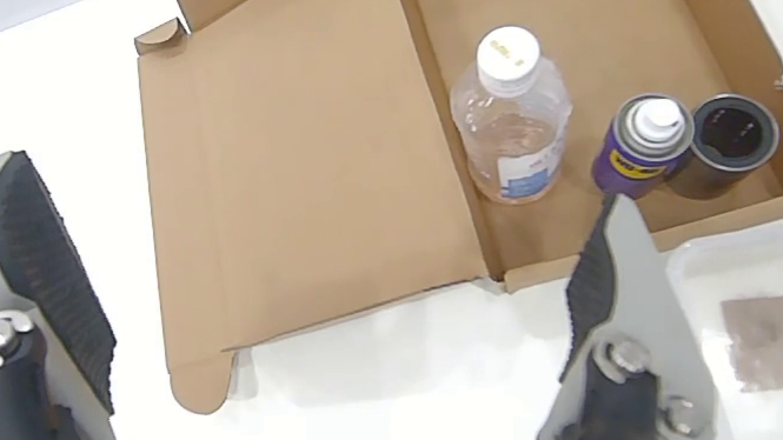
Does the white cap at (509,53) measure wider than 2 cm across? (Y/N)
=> Y
